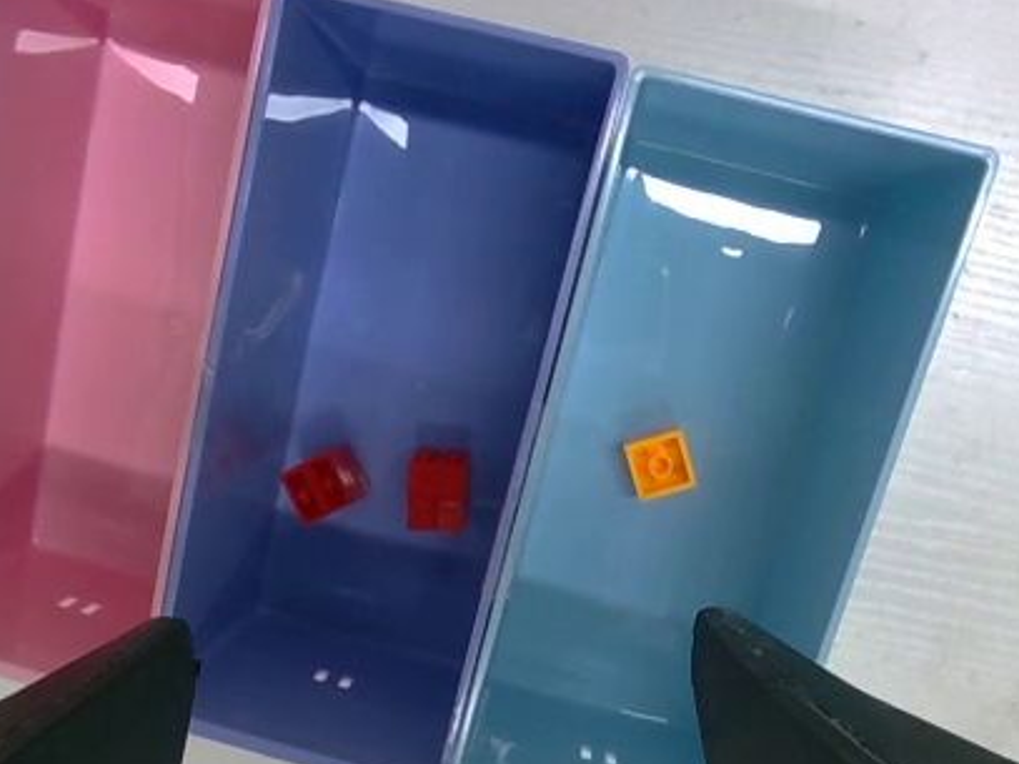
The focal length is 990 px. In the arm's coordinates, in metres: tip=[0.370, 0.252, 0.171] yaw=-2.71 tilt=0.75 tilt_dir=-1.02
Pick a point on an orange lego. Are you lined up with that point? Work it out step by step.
Orange lego: at (657, 459)
Spot straight below the gripper: (487, 552)
Gap right in the picture ≈ 0.041 m
Gap up in the picture ≈ 0.015 m
Picture right, in the arm's axes = (cos(yaw), sin(yaw)) = (cos(-2.71), sin(-2.71)) = (-0.908, -0.418)
Picture up, in the arm's axes = (-sin(yaw), cos(yaw)) = (0.418, -0.908)
Move = gap right × picture right + gap up × picture up = 0.041 × (-0.908, -0.418) + 0.015 × (0.418, -0.908) = (-0.031, -0.031) m
New position = tip + move = (0.370, 0.252) + (-0.031, -0.031) = (0.339, 0.221) m
Length of the move = √((-0.031)² + (-0.031)²) = 0.044 m
Lined up (within 0.02 m)? 0.044 ≥ 0.02, so no
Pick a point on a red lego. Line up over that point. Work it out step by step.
Red lego: at (439, 472)
Spot straight below the gripper: (487, 552)
Gap right in the picture ≈ -0.018 m
Gap up in the picture ≈ 0.013 m
Picture right, in the arm's axes = (cos(yaw), sin(yaw)) = (cos(-2.71), sin(-2.71)) = (-0.908, -0.418)
Picture up, in the arm's axes = (-sin(yaw), cos(yaw)) = (0.418, -0.908)
Move = gap right × picture right + gap up × picture up = -0.018 × (-0.908, -0.418) + 0.013 × (0.418, -0.908) = (0.022, -0.004) m
New position = tip + move = (0.370, 0.252) + (0.022, -0.004) = (0.392, 0.248) m
Length of the move = √(0.022² + (-0.004)²) = 0.022 m
Lined up before the move (within 0.02 m)? 0.022 ≥ 0.02, so no
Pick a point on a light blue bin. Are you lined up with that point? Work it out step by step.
Light blue bin: at (779, 241)
Spot straight below the gripper: (487, 552)
Gap right in the picture ≈ 0.073 m
Gap up in the picture ≈ 0.073 m
Picture right, in the arm's axes = (cos(yaw), sin(yaw)) = (cos(-2.71), sin(-2.71)) = (-0.908, -0.418)
Picture up, in the arm's axes = (-sin(yaw), cos(yaw)) = (0.418, -0.908)
Move = gap right × picture right + gap up × picture up = 0.073 × (-0.908, -0.418) + 0.073 × (0.418, -0.908) = (-0.036, -0.097) m
New position = tip + move = (0.370, 0.252) + (-0.036, -0.097) = (0.334, 0.155) m
Length of the move = √((-0.036)² + (-0.097)²) = 0.103 m
Lined up (within 0.02 m)? 0.103 ≥ 0.02, so no
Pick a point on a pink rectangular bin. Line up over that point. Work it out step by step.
Pink rectangular bin: at (88, 58)
Spot straight below the gripper: (487, 552)
Gap right in the picture ≈ -0.113 m
Gap up in the picture ≈ 0.126 m
Picture right, in the arm's axes = (cos(yaw), sin(yaw)) = (cos(-2.71), sin(-2.71)) = (-0.908, -0.418)
Picture up, in the arm's axes = (-sin(yaw), cos(yaw)) = (0.418, -0.908)
Move = gap right × picture right + gap up × picture up = -0.113 × (-0.908, -0.418) + 0.126 × (0.418, -0.908) = (0.155, -0.067) m
New position = tip + move = (0.370, 0.252) + (0.155, -0.067) = (0.525, 0.185) m
Length of the move = √(0.155² + (-0.067)²) = 0.169 m
Lined up before the move (within 0.02 m)? 0.169 ≥ 0.02, so no
